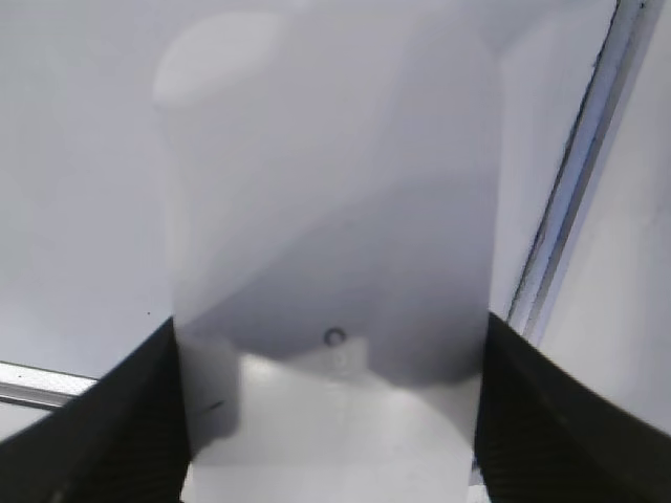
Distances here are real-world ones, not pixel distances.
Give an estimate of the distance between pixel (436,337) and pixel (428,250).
0.018 m
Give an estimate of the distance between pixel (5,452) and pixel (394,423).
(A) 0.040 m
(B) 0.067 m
B
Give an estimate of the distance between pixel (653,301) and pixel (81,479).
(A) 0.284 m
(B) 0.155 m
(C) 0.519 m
A
